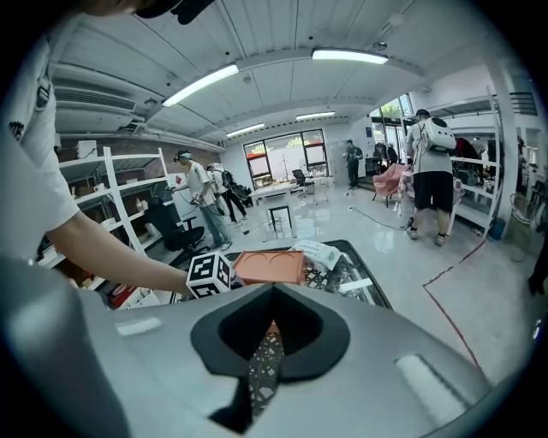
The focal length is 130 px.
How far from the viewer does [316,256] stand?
43.2 centimetres

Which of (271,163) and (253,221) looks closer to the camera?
(253,221)

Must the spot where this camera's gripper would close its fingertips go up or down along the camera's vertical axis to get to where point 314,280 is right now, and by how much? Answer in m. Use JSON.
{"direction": "down", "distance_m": 0.153}

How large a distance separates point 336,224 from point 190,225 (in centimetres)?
244.3

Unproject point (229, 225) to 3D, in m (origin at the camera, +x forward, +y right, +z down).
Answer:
(3.098, -1.094, 0.172)

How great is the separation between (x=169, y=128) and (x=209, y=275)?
3979mm

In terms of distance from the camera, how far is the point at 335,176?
477.3cm

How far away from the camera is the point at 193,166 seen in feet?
5.14

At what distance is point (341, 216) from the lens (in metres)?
2.33

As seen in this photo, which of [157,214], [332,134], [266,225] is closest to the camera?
[157,214]

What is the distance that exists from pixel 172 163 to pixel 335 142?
17.632 ft

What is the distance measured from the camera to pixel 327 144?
170.91 inches

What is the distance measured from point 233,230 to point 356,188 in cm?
418.7

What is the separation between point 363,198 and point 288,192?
240.0 cm

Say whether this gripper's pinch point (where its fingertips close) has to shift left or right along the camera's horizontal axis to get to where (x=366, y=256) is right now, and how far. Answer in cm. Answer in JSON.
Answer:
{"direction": "right", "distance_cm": 107.7}

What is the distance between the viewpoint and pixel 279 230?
234.8 cm

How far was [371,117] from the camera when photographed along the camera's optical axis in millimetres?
3800

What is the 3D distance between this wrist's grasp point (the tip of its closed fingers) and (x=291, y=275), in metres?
0.29

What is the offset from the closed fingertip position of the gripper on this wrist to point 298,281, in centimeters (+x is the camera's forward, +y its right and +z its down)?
(23.0, 7.5, 12.4)

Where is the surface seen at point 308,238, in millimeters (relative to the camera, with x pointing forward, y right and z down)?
(1938, 531, 305)

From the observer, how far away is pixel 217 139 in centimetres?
388.9

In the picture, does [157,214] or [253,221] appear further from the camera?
[253,221]

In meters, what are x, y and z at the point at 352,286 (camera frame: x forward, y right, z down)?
(0.336, 0.241, 0.209)

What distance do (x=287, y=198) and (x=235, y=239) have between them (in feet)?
4.01

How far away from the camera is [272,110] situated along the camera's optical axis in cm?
280.2

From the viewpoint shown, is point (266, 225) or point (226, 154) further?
point (226, 154)

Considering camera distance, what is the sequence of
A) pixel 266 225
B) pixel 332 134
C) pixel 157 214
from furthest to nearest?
pixel 332 134 > pixel 266 225 > pixel 157 214
